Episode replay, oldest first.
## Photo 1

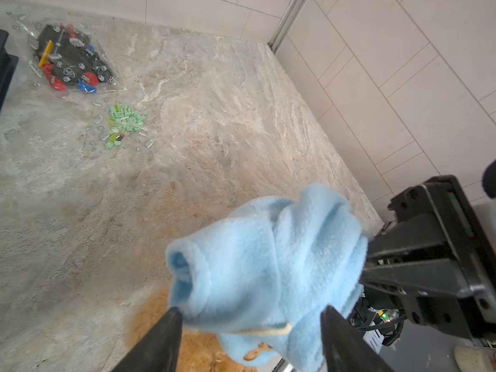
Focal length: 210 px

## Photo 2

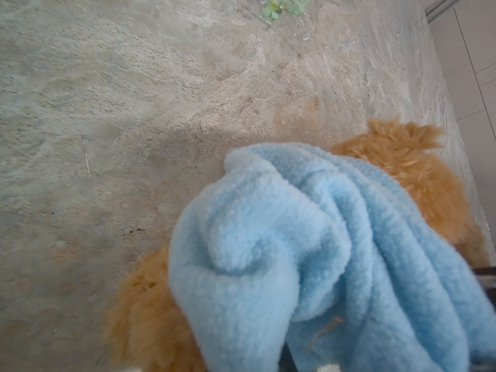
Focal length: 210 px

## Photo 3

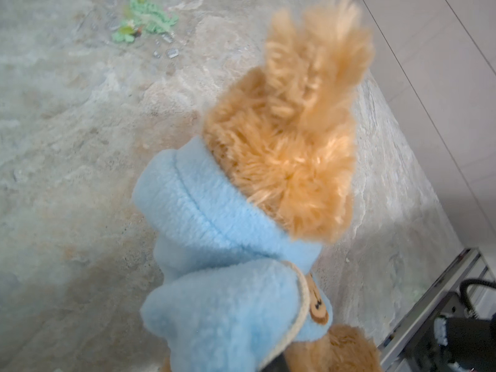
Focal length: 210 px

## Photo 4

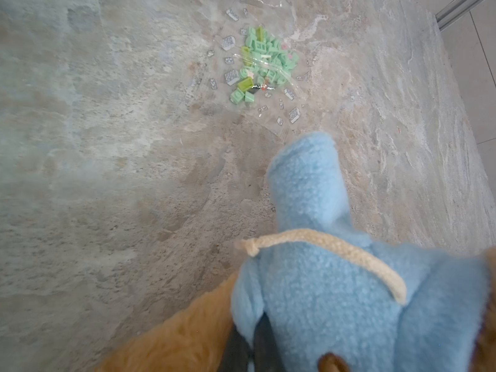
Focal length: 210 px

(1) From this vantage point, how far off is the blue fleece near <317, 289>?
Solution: 7.4 cm
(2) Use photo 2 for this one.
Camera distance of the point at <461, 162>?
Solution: 50.3 cm
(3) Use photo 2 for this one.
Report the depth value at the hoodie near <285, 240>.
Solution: 6.4 cm
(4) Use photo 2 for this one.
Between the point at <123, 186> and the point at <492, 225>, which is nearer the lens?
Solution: The point at <123, 186>
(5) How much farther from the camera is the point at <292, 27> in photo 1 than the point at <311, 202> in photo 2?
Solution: 70.0 cm
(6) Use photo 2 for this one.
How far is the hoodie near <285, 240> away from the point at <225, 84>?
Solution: 18.3 cm
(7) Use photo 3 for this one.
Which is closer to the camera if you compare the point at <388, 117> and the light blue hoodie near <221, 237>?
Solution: The light blue hoodie near <221, 237>
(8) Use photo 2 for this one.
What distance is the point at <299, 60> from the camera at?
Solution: 27.5 cm
